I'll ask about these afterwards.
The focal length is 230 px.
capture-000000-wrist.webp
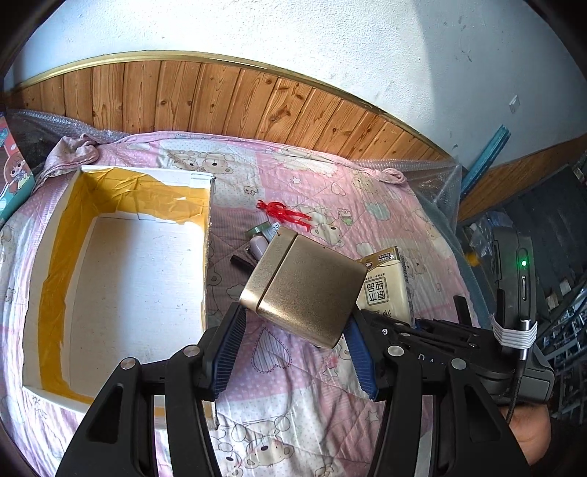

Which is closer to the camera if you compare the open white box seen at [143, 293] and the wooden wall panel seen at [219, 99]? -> The open white box
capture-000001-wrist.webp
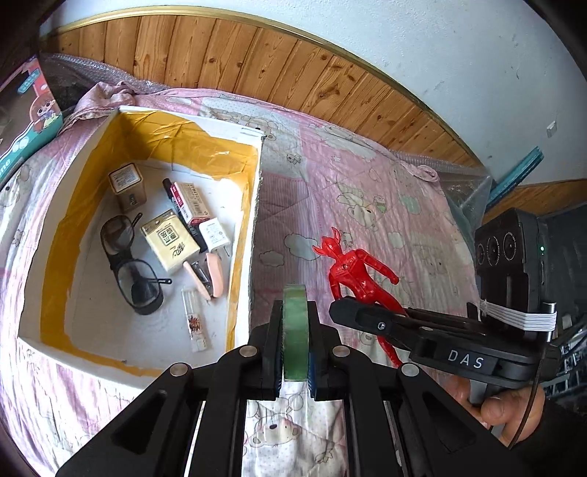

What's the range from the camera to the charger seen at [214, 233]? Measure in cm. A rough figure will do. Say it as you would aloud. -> Twenty-nine centimetres
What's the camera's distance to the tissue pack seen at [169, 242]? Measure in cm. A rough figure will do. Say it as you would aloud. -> Twenty-five centimetres
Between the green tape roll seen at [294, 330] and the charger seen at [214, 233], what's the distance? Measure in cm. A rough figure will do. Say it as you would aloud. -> Twenty-four centimetres
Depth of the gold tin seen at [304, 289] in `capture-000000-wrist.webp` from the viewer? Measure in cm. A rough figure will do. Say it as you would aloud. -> Ten centimetres
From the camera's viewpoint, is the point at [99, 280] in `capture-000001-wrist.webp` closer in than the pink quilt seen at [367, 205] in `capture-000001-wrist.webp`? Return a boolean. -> True
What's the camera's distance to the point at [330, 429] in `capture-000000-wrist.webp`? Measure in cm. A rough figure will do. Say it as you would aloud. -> Twenty-six centimetres
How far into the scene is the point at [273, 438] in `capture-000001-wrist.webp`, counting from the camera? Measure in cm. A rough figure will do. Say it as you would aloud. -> Twenty-two centimetres
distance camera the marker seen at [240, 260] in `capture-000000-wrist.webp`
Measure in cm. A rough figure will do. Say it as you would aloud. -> Thirty-six centimetres
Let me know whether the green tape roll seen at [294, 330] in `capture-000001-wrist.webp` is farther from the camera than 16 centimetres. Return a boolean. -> False
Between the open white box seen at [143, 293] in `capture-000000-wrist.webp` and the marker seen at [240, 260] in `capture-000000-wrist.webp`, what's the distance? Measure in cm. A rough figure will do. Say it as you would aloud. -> Seventeen centimetres
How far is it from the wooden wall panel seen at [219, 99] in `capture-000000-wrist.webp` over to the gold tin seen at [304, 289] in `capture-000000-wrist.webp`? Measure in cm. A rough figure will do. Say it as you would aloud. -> Fifty-one centimetres
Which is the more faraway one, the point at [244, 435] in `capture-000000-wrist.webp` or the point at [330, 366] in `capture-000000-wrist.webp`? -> The point at [330, 366] in `capture-000000-wrist.webp`
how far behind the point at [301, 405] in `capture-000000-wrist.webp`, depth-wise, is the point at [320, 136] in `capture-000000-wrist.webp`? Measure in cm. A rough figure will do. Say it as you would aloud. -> Thirty-one centimetres
